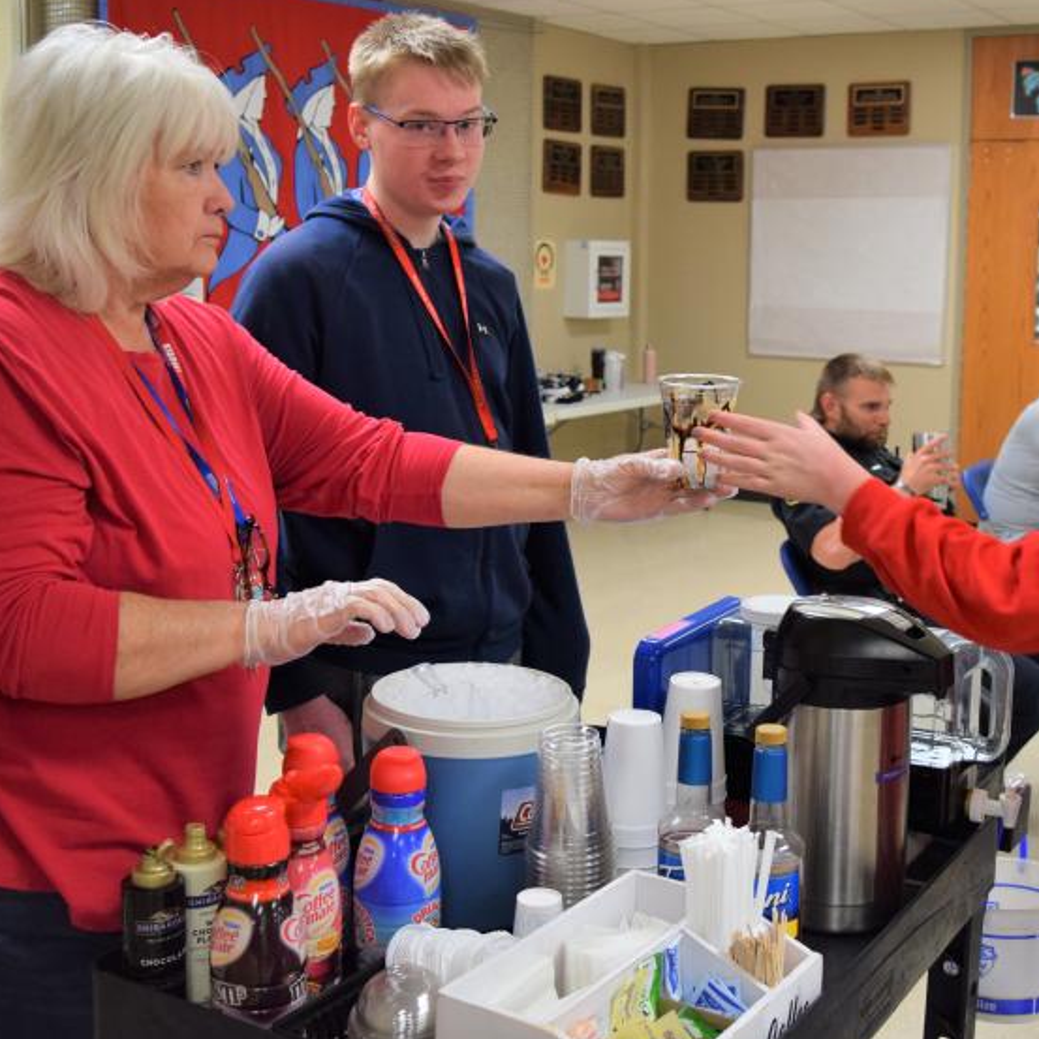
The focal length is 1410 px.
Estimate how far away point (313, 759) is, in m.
1.37
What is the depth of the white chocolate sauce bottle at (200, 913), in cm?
133.2
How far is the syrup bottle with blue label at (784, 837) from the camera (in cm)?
150.9
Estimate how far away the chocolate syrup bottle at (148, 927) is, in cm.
135.8
